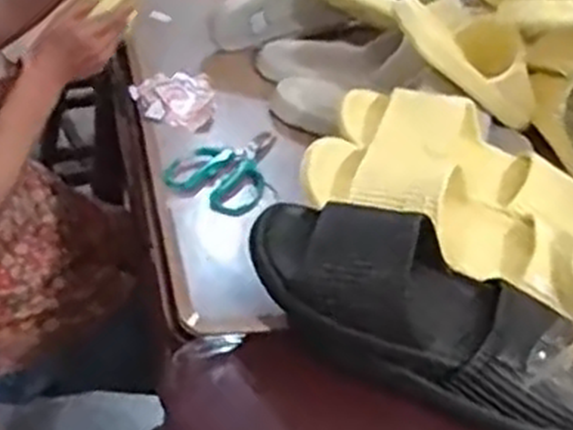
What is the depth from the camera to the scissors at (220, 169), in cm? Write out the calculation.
Edge pixels: (162, 173), (272, 148)
Real span parallel to the image plane ~ 11.6 cm
Apparent span = sqrt((272 - 162)**2 + (173 - 148)**2) = 113 px
Focal length ~ 850 px
Depth = focal length * real span / apparent span = 850 * 11.6 / 113 = 87.3 cm
